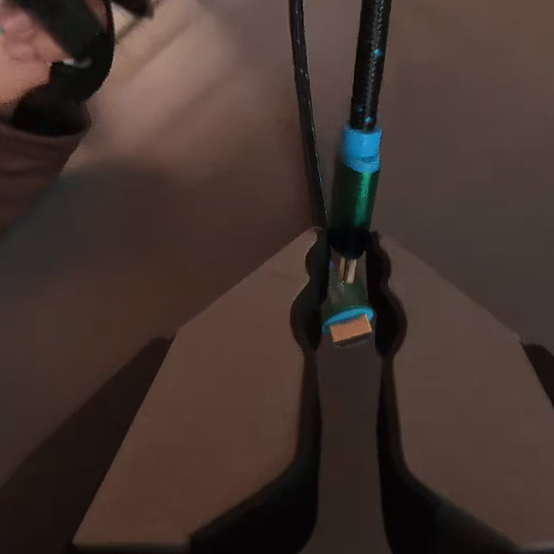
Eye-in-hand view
closer to viewer the green hdmi plug near [352, 293] vs the spot at [242, 227] ... The green hdmi plug near [352, 293]
the spot at [242, 227] to the green hdmi plug near [352, 293] dist ... 5 in
the spot at [189, 329] z distance from camera ... 4 in
d(the spot at [7, 241], the spot at [243, 3]) ... 9 in
the spot at [7, 241] range from camera ... 16 in
